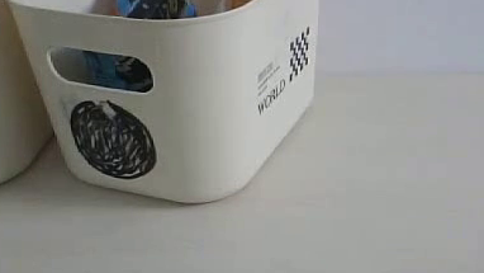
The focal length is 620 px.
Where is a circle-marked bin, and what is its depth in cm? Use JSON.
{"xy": [189, 140], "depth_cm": 42.9}
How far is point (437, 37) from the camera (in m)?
0.642
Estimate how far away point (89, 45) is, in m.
0.399
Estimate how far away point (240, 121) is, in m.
0.442
